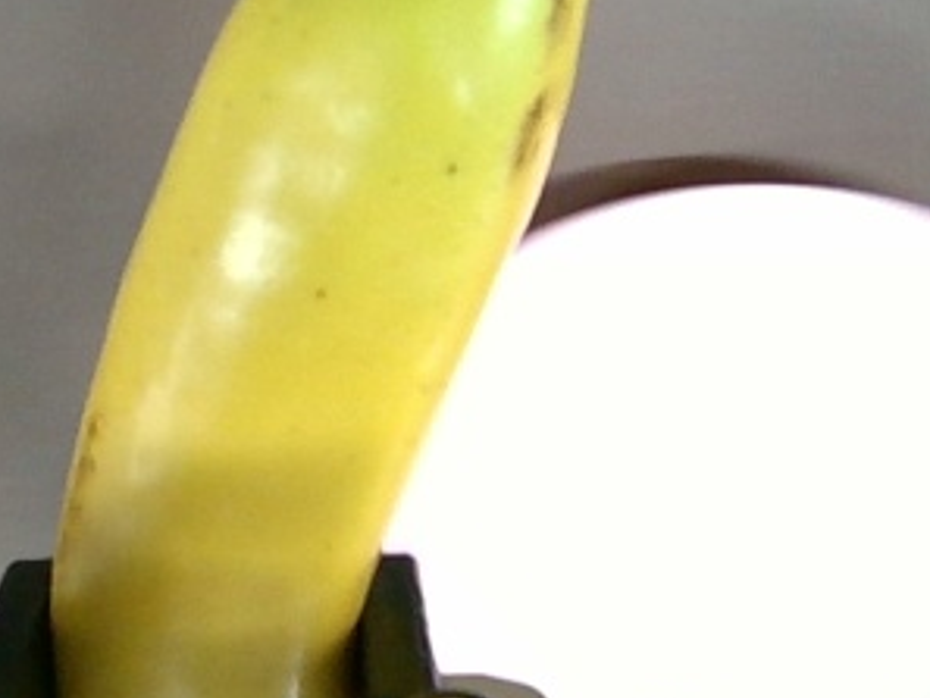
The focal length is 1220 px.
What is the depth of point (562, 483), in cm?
31.8
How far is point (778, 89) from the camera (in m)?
0.282
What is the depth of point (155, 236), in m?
0.129
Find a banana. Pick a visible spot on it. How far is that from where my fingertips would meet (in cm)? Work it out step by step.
Where the fingertips would meet: pixel (209, 618), depth ≈ 16.4 cm
Banana: pixel (361, 148), depth ≈ 11.3 cm
Forward = object depth - fingertip depth = 11.3 - 16.4 = -5.1 cm
Right of the fingertips ≈ 1.8 cm
Down from the fingertips ≈ -6.2 cm
Total distance = √(forward² + right² + down²) = √((-5.1)² + 1.8² + (-6.2)²) = 8.2 cm
